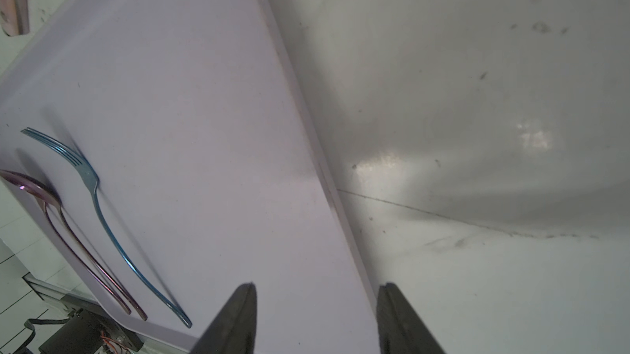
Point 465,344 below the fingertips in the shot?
yes
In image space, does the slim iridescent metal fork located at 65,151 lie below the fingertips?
no
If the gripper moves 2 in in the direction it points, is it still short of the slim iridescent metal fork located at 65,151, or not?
yes
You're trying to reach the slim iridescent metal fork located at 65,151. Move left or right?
left
